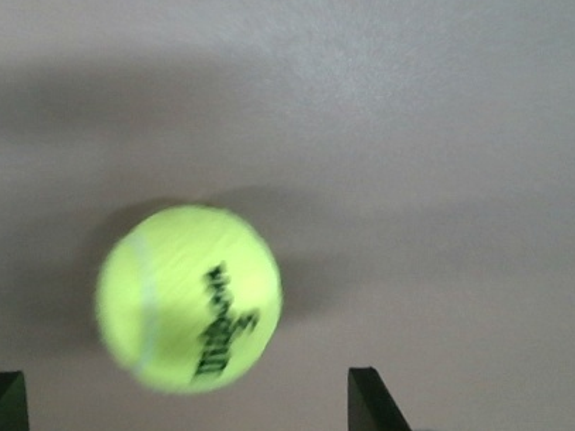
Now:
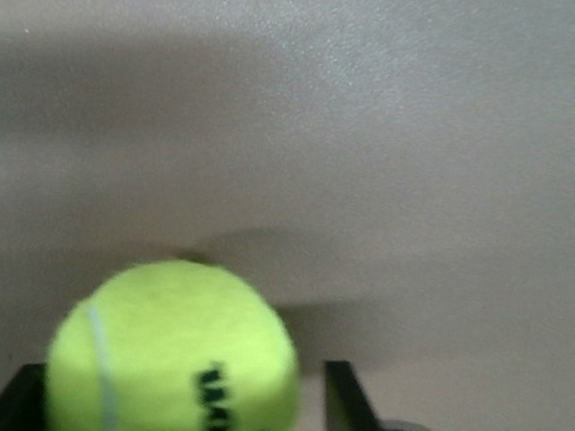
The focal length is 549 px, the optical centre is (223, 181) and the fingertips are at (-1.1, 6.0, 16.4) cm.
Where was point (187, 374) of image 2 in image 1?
[199, 271]
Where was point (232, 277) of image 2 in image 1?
[233, 214]
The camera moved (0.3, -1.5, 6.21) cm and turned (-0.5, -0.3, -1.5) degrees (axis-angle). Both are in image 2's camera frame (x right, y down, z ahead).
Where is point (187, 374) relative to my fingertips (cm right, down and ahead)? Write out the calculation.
Same point in image 1: (199, 271)
Lens distortion: small
With the camera's turn undone = (199, 271) rotated by (0.5, 0.3, 1.5) degrees = (200, 265)
Disparity in y = 265 - 374 = -109 px
Pixels from centre = 265 - 181 = 84 px
Depth = (focal length * move down - pixels from centre * move ahead) / disparity = (549 * (-1.5) - 84 * 6.21) / (-109) = (-823.5 - 521.64) / (-109) = -1345.14 / (-109) = 12.3 cm
Right of the camera = (x - centre x) * depth / focal length = (187 - 223) * 12.3 / 549 = -0.8 cm
Down from the camera = (y - centre y) * depth / focal length = (374 - 181) * 12.3 / 549 = 4.3 cm
Offset = (right, down, depth) - fingertips = (-0.8, 4.3, 12.3) - (-1.1, 6.0, 16.4) = (0.3, -1.7, -4.1) cm
Between the fingers? no
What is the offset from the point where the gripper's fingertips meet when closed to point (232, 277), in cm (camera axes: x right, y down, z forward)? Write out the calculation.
Same point in image 1: (233, 214)
Lens distortion: small
With the camera's turn undone = (233, 214) rotated by (0.5, 0.3, 1.5) degrees = (235, 209)
Disparity in y = 209 - 277 = -68 px
Pixels from centre = 209 - 181 = 28 px
Depth = (focal length * move down - pixels from centre * move ahead) / disparity = (549 * (-1.5) - 28 * 6.21) / (-68) = (-823.5 - 173.88) / (-68) = -997.38 / (-68) = 14.7 cm
Right of the camera = (x - centre x) * depth / focal length = (232 - 223) * 14.7 / 549 = 0.2 cm
Down from the camera = (y - centre y) * depth / focal length = (277 - 181) * 14.7 / 549 = 2.6 cm
Offset = (right, down, depth) - fingertips = (0.2, 2.6, 14.7) - (-1.1, 6.0, 16.4) = (1.3, -3.4, -1.7) cm
Between the fingers? no
